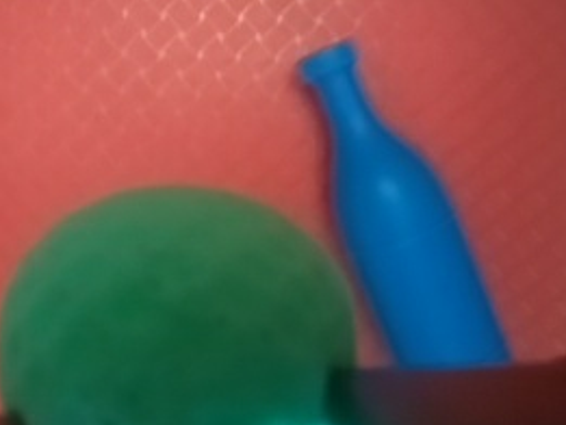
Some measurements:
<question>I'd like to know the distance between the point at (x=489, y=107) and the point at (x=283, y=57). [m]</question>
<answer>About 0.064 meters</answer>
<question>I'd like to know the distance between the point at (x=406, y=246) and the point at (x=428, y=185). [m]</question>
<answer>About 0.019 meters</answer>
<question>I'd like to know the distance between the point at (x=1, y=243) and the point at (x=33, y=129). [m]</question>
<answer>About 0.039 meters</answer>
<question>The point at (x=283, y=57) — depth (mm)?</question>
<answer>About 221 millimeters</answer>
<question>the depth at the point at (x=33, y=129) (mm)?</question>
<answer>About 220 millimeters</answer>
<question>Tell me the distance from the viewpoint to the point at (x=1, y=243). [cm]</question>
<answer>About 22.4 centimeters</answer>
